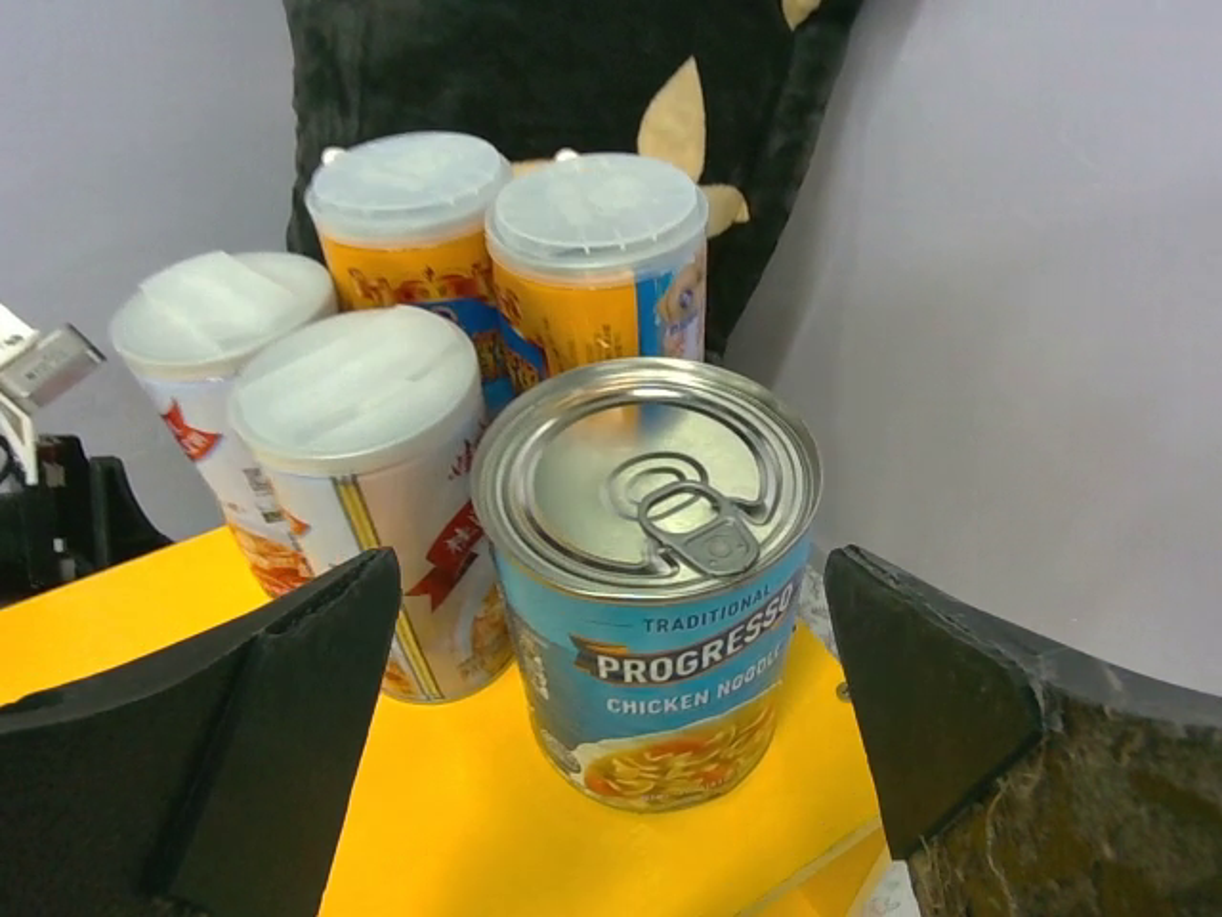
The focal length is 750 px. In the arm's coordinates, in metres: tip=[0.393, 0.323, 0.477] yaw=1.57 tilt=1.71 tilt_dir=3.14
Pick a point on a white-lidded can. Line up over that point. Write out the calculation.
White-lidded can: at (358, 411)
Going straight down, the gripper lands at: (619, 636)
Offset right in the picture ≈ -0.066 m
Offset up in the picture ≈ 0.051 m
Picture right, in the arm's axes = (cos(yaw), sin(yaw)) = (cos(1.57), sin(1.57)) = (0.001, 1.000)
Picture up, in the arm's axes = (-sin(yaw), cos(yaw)) = (-1.000, 0.001)
Move = offset right * picture right + offset up * picture up = -0.066 * (0.001, 1.000) + 0.051 * (-1.000, 0.001) = (-0.051, -0.066) m
Goal = tip + move = (0.393, 0.323) + (-0.051, -0.066) = (0.342, 0.257) m
Length of the move = sqrt((-0.051)^2 + (-0.066)^2) = 0.083 m
Lined up before the move (within 0.02 m)? 0.083 >= 0.02, so no
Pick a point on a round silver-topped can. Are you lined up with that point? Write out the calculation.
Round silver-topped can: at (646, 486)
Going straight down, the gripper lands at: (619, 636)
Offset right in the picture ≈ 0.006 m
Offset up in the picture ≈ 0.034 m
Picture right, in the arm's axes = (cos(yaw), sin(yaw)) = (cos(1.57), sin(1.57)) = (0.001, 1.000)
Picture up, in the arm's axes = (-sin(yaw), cos(yaw)) = (-1.000, 0.001)
Move = offset right * picture right + offset up * picture up = 0.006 * (0.001, 1.000) + 0.034 * (-1.000, 0.001) = (-0.034, 0.006) m
Goal = tip + move = (0.393, 0.323) + (-0.034, 0.006) = (0.359, 0.329) m
Length of the move = sqrt((-0.034)^2 + 0.006^2) = 0.035 m
Lined up (within 0.02 m)? 0.035 >= 0.02, so no
